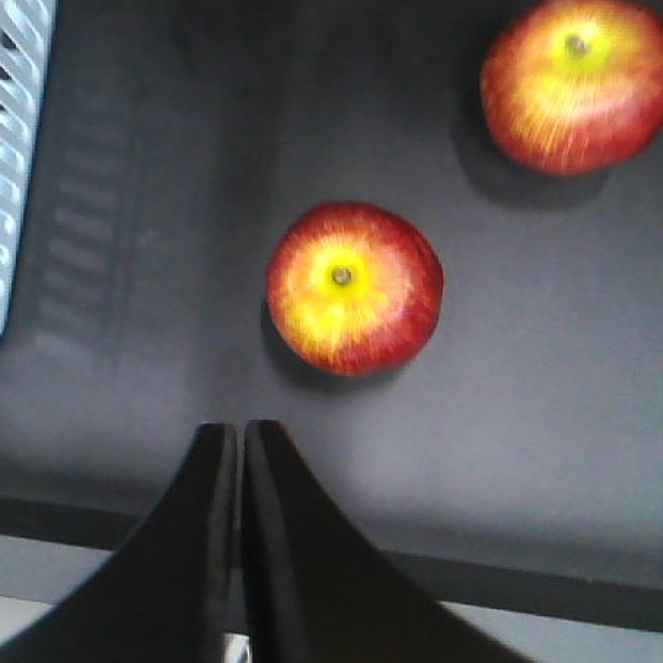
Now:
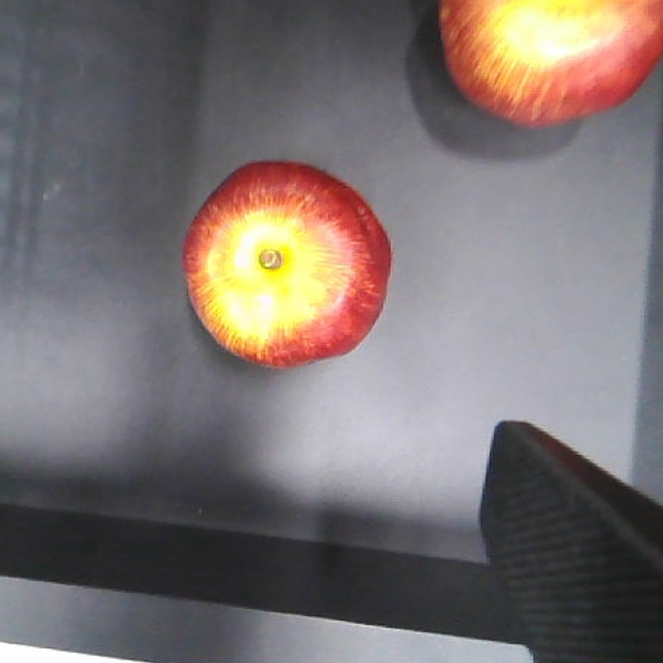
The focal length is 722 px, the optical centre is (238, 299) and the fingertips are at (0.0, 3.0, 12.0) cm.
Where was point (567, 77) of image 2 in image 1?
[588, 131]
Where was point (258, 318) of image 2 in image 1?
[330, 325]
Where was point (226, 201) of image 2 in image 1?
[304, 229]
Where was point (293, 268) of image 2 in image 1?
[361, 283]
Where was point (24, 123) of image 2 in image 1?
[126, 181]
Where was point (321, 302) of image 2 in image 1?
[384, 311]
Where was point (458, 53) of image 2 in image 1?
[496, 115]
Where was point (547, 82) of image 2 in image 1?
[571, 135]
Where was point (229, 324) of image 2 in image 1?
[306, 330]
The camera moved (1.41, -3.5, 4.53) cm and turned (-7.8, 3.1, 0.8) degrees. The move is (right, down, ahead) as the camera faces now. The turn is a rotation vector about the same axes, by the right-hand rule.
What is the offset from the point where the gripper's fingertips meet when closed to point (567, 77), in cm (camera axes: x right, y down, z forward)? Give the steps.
Match in image 1: (588, 131)
Lens distortion: small
Without the rotation = (588, 131) rotated by (7.8, -3.1, -0.8) degrees = (551, 24)
Parallax in y = 24 - 77 = -53 px
Pixels from centre = 24 - 299 = -275 px
Depth = (focal length * move down - pixels from centre * move ahead) / parallax = (722 * (-3.5) - (-275) * 4.53) / (-53) = (-2527 - (-1245.75)) / (-53) = -1281.25 / (-53) = 24.2 cm
Right of the camera = (x - centre x) * depth / focal length = (567 - 238) * 24.2 / 722 = 11.0 cm
Down from the camera = (y - centre y) * depth / focal length = (77 - 299) * 24.2 / 722 = -7.4 cm
From the fingertips = (right, down, depth) - fingertips = (11.0, -7.4, 24.2) - (0.0, 3.0, 12.0) = (11.0, -10.4, 12.2) cm
If I closed now, would that point be between the fingertips? no
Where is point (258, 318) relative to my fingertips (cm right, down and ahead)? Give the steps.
Match in image 1: (330, 325)
Lens distortion: small
Without the rotation = (330, 325) rotated by (7.8, -3.1, -0.8) degrees = (290, 226)
Parallax in y = 226 - 318 = -92 px
Pixels from centre = 226 - 299 = -73 px
Depth = (focal length * move down - pixels from centre * move ahead) / parallax = (722 * (-3.5) - (-73) * 4.53) / (-92) = (-2527 - (-330.69)) / (-92) = -2196.31 / (-92) = 23.9 cm
Right of the camera = (x - centre x) * depth / focal length = (258 - 238) * 23.9 / 722 = 0.7 cm
Down from the camera = (y - centre y) * depth / focal length = (318 - 299) * 23.9 / 722 = 0.6 cm
From the fingertips = (right, down, depth) - fingertips = (0.7, 0.6, 23.9) - (0.0, 3.0, 12.0) = (0.7, -2.4, 11.9) cm
If I closed now, would that point be between the fingertips? no
